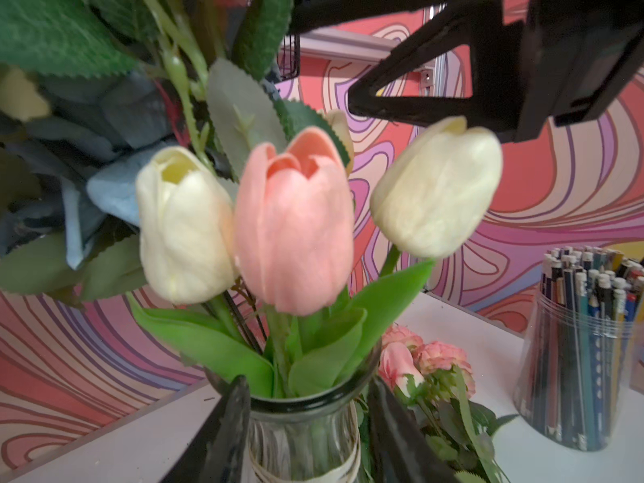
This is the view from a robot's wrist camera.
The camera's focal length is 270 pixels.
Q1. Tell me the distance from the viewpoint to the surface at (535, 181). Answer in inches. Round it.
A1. Its depth is about 19 in.

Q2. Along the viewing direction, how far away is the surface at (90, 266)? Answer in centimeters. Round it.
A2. Maybe 10 cm.

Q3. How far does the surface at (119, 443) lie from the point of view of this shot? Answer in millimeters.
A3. Depth: 317 mm.

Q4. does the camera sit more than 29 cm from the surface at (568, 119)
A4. no

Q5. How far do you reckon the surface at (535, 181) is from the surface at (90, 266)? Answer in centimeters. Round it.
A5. ~59 cm

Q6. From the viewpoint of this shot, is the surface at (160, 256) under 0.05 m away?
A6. no

